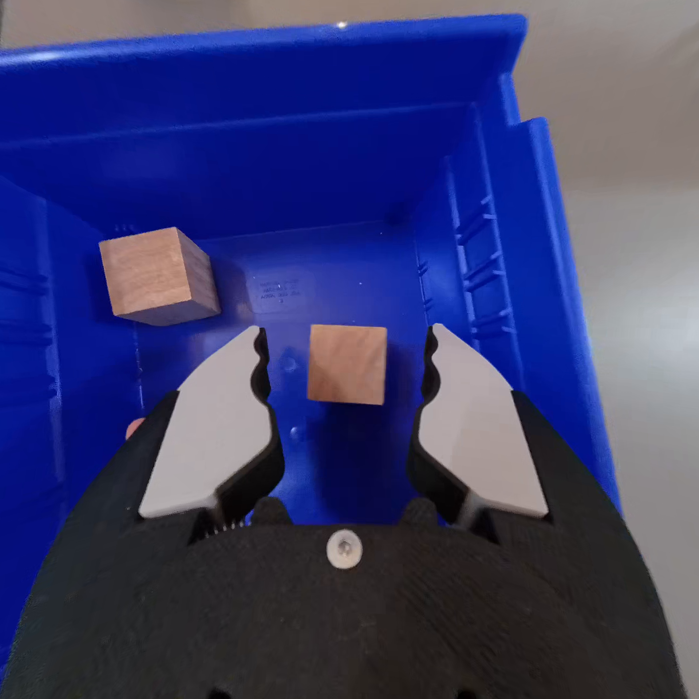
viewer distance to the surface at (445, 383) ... 4 in.
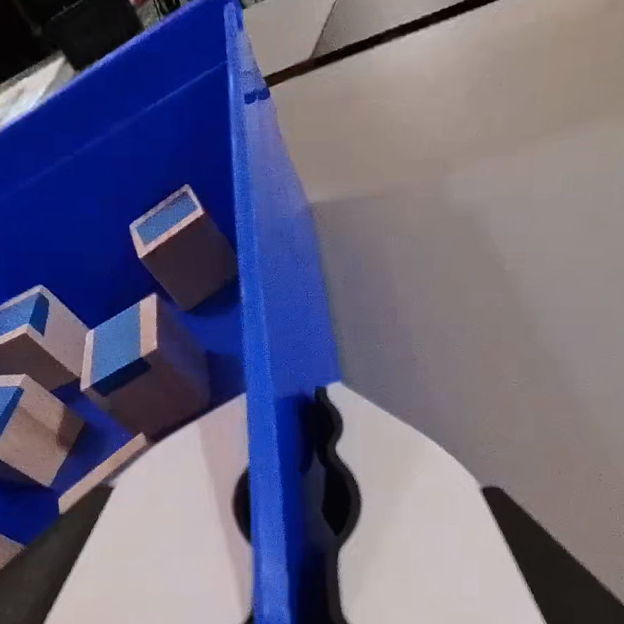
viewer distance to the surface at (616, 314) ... 8 in.
